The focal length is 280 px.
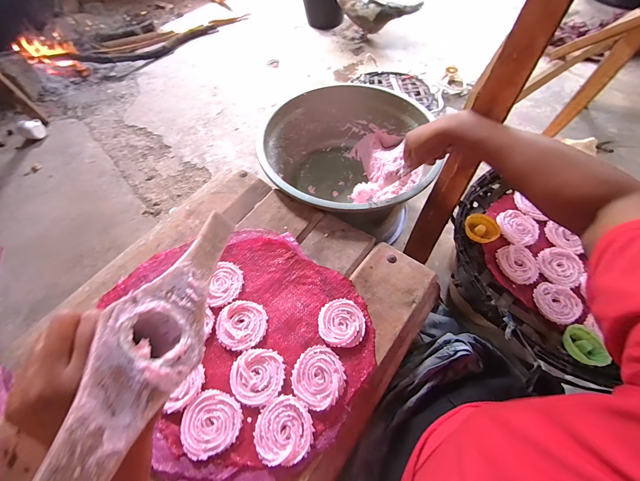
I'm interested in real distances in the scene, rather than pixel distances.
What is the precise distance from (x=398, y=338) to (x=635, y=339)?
279mm

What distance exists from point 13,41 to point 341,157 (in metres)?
2.075

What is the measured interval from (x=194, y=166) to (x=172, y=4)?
1690mm

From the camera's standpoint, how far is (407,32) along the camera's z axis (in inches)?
58.25

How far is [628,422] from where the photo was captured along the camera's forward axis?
18.1cm

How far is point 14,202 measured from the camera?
111.8cm

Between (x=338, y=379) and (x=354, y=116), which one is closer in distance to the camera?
(x=338, y=379)

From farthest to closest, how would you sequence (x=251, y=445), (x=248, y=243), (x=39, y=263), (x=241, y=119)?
(x=241, y=119)
(x=39, y=263)
(x=248, y=243)
(x=251, y=445)

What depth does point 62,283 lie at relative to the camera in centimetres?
90.1

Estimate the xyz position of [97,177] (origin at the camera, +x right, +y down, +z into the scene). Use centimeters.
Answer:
(-89.9, -25.3, 115.0)

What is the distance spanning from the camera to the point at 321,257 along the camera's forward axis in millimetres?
539

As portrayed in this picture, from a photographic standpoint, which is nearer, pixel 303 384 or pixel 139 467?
pixel 139 467

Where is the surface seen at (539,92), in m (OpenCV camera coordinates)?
(0.990, -0.664, 1.280)

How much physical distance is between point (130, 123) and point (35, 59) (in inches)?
32.99

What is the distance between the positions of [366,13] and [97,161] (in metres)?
1.454

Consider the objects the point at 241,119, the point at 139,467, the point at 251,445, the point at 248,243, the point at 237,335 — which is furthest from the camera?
the point at 241,119

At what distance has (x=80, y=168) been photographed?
1185 mm

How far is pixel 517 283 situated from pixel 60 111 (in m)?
2.076

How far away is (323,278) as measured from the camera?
1.634ft

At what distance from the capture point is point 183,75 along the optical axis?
4.921ft

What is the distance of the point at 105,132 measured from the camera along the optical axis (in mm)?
1324

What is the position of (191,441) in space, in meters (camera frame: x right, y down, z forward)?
(-0.170, 0.266, 0.375)

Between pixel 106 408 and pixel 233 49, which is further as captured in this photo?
pixel 233 49
